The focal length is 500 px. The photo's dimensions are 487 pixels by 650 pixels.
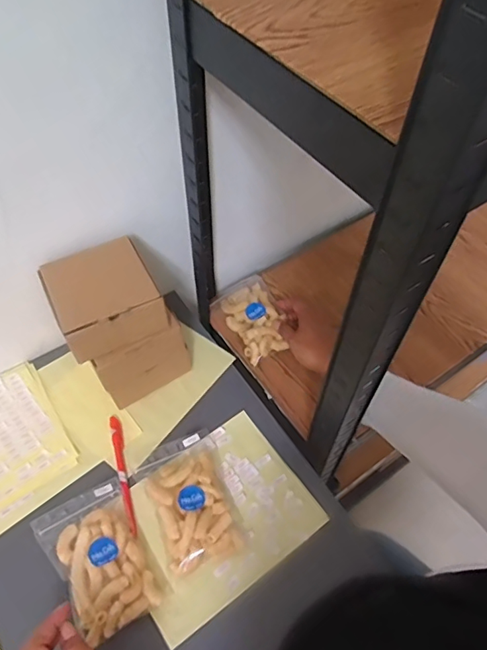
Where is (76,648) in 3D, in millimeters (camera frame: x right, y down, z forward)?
(-138, 267, 413)

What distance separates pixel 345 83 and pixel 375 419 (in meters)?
0.365

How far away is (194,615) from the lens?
503 millimetres

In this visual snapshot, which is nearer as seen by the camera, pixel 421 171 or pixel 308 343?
pixel 421 171

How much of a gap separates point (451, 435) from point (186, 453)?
0.283m

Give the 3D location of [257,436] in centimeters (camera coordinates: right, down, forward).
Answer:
(1.6, 13.4, 60.0)

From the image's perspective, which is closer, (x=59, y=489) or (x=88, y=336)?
(x=88, y=336)

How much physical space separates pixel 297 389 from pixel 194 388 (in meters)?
0.138

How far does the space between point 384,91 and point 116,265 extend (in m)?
0.337

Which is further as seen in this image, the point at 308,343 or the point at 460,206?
the point at 308,343

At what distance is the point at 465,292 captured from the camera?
0.761 m

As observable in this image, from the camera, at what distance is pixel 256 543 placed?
0.534m

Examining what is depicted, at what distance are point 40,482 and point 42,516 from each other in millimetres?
51

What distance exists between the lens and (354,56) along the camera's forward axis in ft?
1.059

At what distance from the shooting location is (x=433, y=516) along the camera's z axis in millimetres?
792

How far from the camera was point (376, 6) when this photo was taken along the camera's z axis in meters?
0.358

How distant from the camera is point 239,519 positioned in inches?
21.58

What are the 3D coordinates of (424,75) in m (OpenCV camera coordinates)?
(0.086, -0.119, 0.237)

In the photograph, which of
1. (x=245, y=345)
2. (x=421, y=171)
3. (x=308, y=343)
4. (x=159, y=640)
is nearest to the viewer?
(x=421, y=171)

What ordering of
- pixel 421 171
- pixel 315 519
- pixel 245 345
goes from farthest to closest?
pixel 245 345 > pixel 315 519 > pixel 421 171

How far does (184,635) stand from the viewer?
1.619 feet

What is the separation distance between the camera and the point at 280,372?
68.4 cm

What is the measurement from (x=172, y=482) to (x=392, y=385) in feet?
0.871
